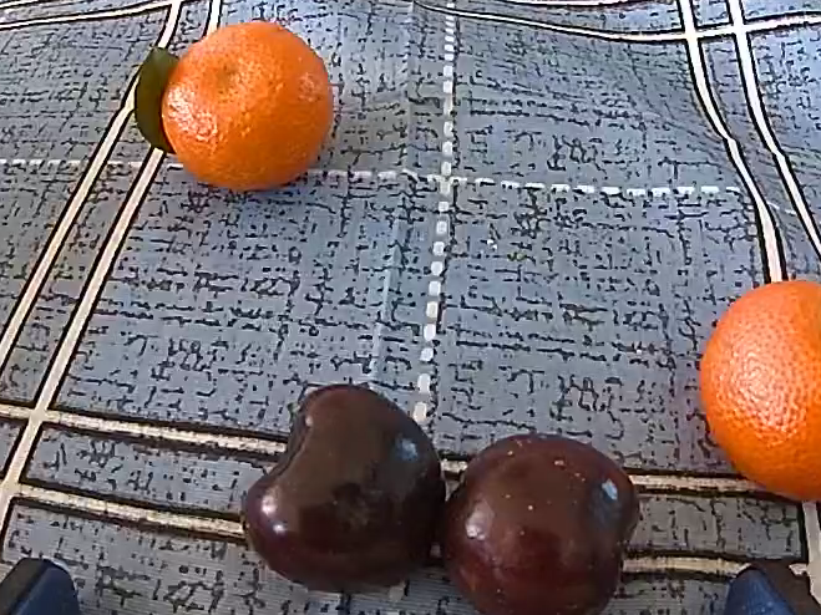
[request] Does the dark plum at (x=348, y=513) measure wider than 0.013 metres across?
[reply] Yes
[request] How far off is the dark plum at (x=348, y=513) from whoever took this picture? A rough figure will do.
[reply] It's roughly 10 centimetres from the lens.
